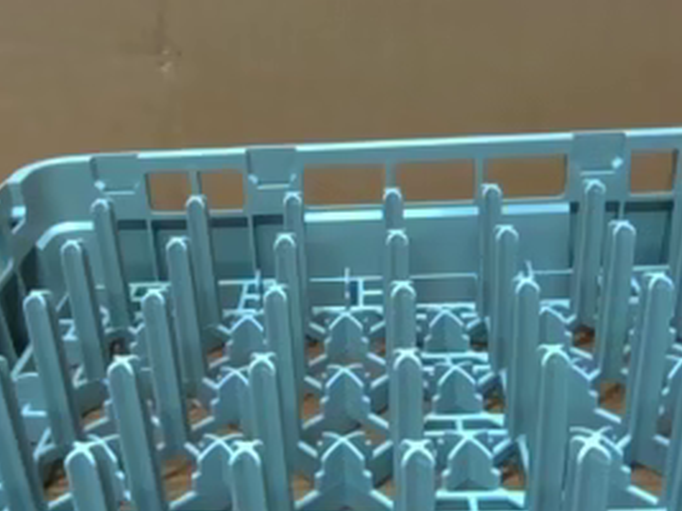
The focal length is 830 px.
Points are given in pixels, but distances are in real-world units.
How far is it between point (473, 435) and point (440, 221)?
0.153 meters

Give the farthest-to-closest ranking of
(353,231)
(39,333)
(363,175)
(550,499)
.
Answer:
(363,175), (353,231), (39,333), (550,499)

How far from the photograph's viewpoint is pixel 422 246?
500 millimetres

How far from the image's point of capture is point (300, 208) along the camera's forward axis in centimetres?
48.2

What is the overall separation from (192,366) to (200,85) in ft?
0.768

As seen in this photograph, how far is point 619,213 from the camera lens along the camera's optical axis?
0.488 metres

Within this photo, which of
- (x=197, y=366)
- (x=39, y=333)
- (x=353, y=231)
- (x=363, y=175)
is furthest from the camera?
(x=363, y=175)

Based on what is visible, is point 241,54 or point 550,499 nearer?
point 550,499

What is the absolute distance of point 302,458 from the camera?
372mm

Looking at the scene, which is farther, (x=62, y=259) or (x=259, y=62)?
(x=259, y=62)

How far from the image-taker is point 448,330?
0.474 metres

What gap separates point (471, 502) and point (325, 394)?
9.1 cm

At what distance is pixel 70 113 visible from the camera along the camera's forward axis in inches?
23.48

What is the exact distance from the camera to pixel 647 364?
0.367 meters

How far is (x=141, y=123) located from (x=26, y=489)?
0.322 m

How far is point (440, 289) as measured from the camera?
507 millimetres

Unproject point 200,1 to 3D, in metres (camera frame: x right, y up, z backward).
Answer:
(-0.096, 0.173, -0.562)

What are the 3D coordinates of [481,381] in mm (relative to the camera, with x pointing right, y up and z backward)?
(73, -66, -440)

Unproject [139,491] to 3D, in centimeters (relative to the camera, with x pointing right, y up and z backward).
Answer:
(-8.1, -9.4, -32.5)

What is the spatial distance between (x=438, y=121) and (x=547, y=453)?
0.329 m

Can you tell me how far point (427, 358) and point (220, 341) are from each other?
11.9 cm

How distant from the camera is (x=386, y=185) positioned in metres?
0.494

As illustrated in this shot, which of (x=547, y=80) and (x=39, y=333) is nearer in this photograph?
(x=39, y=333)
